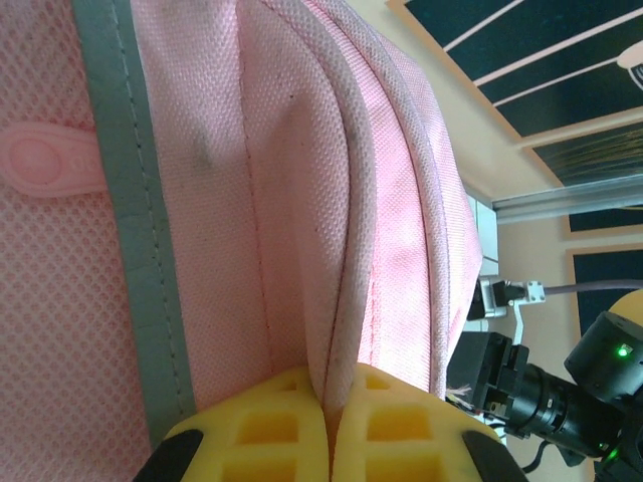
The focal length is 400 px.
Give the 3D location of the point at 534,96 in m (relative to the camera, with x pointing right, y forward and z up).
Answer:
(0.242, 0.442, 0.164)

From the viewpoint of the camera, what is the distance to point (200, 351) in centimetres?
8.4

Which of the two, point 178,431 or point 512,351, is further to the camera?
point 512,351

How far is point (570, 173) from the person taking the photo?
0.656m

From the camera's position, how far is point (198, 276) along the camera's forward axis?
84 mm

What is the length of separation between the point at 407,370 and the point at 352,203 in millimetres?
52

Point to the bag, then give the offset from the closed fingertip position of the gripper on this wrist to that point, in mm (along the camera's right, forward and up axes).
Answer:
(251, 201), offset (-16, -8, 43)

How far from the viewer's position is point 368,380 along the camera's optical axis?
0.270ft

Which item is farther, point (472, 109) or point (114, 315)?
point (472, 109)

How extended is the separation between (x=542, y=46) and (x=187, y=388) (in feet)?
1.380

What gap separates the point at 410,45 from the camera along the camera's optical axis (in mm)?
363

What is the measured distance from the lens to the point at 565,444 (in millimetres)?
337

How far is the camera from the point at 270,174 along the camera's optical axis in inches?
3.24

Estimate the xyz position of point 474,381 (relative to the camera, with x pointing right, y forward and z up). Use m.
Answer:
(0.120, 0.305, -0.106)

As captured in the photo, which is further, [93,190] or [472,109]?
[472,109]

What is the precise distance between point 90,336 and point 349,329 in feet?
0.175

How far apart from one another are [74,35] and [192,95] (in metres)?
0.023

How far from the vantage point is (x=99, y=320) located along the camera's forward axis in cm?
8.1
